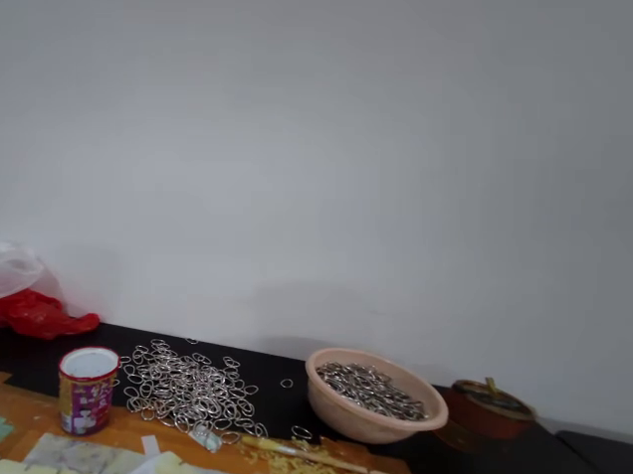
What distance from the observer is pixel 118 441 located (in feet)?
0.977

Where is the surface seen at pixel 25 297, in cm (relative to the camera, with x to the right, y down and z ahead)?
(-51.4, 14.1, 41.9)

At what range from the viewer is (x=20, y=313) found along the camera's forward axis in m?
0.396

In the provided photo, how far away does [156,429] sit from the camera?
342 mm

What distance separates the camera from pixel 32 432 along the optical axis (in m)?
0.256

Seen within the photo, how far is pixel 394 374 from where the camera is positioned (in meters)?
0.583

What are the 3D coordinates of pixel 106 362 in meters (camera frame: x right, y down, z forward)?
(-0.243, 0.205, 0.306)

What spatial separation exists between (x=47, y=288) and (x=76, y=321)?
12.9cm

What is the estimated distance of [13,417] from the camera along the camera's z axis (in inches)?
10.30

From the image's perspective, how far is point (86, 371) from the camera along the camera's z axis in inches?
11.06

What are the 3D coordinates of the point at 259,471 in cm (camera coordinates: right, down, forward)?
(-5.7, 37.8, 34.7)

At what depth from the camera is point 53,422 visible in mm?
280

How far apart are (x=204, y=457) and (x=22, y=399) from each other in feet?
0.901

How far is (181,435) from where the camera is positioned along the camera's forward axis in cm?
35.0
